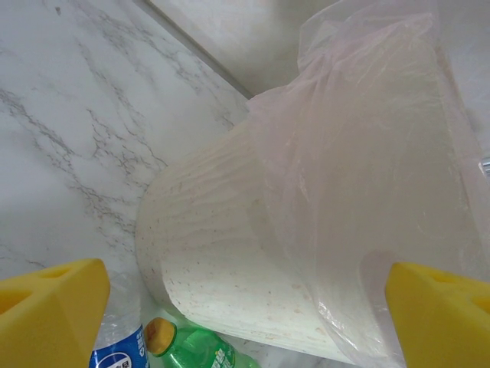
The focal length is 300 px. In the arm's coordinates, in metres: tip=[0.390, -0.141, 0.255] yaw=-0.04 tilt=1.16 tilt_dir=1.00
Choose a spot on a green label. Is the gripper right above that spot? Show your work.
Green label: at (227, 356)
Spot straight below the gripper: (24, 290)
Offset right in the image ≈ 0.177 m
Offset up in the image ≈ -0.058 m
Image right, in the arm's axes = (cos(yaw), sin(yaw)) = (cos(-0.04), sin(-0.04)) = (0.999, -0.040)
Image up, in the arm's axes = (-sin(yaw), cos(yaw)) = (0.040, 0.999)
Move = offset right × image right + offset up × image up = 0.177 × (0.999, -0.040) + (-0.058) × (0.040, 0.999) = (0.175, -0.065) m
New position = tip + move = (0.390, -0.141) + (0.175, -0.065) = (0.565, -0.206) m
Length of the move = √(0.175² + (-0.065)²) = 0.187 m
Lined up (within 0.02 m)? 0.187 ≥ 0.02, so no
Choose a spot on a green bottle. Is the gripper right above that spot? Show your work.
Green bottle: at (186, 346)
Spot straight below the gripper: (24, 290)
Offset right in the image ≈ 0.138 m
Offset up in the image ≈ -0.048 m
Image right, in the arm's axes = (cos(yaw), sin(yaw)) = (cos(-0.04), sin(-0.04)) = (0.999, -0.040)
Image up, in the arm's axes = (-sin(yaw), cos(yaw)) = (0.040, 0.999)
Move = offset right × image right + offset up × image up = 0.138 × (0.999, -0.040) + (-0.048) × (0.040, 0.999) = (0.136, -0.053) m
New position = tip + move = (0.390, -0.141) + (0.136, -0.053) = (0.526, -0.194) m
Length of the move = √(0.136² + (-0.053)²) = 0.146 m
Lined up (within 0.02 m)? 0.146 ≥ 0.02, so no
